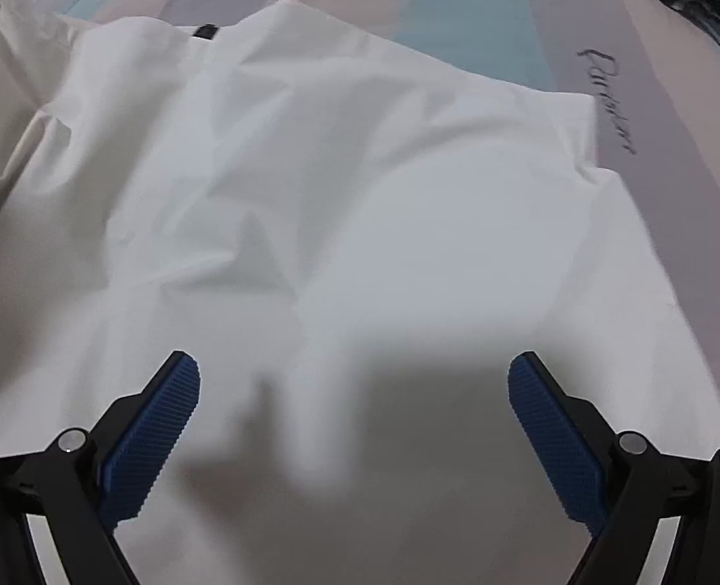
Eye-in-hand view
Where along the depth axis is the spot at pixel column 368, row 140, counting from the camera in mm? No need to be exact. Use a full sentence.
The camera sees the spot at pixel column 368, row 140 at a depth of 213 millimeters.

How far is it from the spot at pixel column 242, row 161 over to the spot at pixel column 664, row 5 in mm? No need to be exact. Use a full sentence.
The distance from the spot at pixel column 242, row 161 to the spot at pixel column 664, row 5 is 596 millimeters.

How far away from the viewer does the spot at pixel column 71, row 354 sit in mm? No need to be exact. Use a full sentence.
The spot at pixel column 71, row 354 has a depth from the camera of 182 millimeters.

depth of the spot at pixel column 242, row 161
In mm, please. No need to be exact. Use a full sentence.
Along the camera's viewing axis, the spot at pixel column 242, row 161 is 199 millimeters out.

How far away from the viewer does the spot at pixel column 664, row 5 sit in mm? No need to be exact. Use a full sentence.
The distance from the camera to the spot at pixel column 664, row 5 is 337 millimeters.

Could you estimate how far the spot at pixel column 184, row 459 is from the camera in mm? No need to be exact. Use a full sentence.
From the lens, the spot at pixel column 184, row 459 is about 165 millimeters away.

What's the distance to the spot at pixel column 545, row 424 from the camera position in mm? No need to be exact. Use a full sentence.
The range from the camera to the spot at pixel column 545, row 424 is 92 millimeters.

